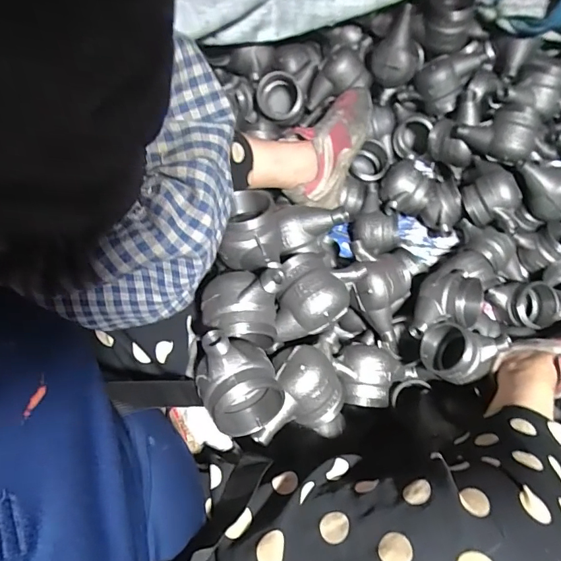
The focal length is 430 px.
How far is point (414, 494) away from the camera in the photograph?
13.41 inches

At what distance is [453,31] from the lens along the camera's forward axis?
73.6 centimetres

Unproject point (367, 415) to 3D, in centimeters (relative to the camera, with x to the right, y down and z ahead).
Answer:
(12.7, 19.7, 60.8)

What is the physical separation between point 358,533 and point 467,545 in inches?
3.21

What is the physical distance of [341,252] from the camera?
80.0cm

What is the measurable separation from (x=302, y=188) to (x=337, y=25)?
0.315 metres

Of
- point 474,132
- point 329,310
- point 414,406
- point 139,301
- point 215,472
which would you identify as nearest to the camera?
point 139,301

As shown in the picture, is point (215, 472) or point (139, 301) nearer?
point (139, 301)

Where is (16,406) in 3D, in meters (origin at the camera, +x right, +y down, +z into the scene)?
(-0.122, 0.059, 0.205)

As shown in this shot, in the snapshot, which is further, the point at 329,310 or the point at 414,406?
the point at 414,406

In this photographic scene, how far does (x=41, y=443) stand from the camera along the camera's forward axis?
20.8cm

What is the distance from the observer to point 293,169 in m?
0.683

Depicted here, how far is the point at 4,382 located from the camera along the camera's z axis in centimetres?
20.4

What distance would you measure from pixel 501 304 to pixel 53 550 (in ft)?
2.350

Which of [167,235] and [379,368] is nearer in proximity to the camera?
[167,235]

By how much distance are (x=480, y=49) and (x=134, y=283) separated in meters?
0.843

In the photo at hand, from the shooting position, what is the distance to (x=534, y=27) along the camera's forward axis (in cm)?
69.4

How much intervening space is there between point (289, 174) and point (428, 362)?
1.184 feet

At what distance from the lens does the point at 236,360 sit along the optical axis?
0.441 m

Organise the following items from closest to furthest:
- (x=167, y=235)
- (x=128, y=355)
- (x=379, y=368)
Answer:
(x=167, y=235) → (x=128, y=355) → (x=379, y=368)

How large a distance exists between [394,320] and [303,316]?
0.232 meters

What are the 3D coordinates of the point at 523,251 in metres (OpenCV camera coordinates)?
(0.451, -0.052, 0.777)
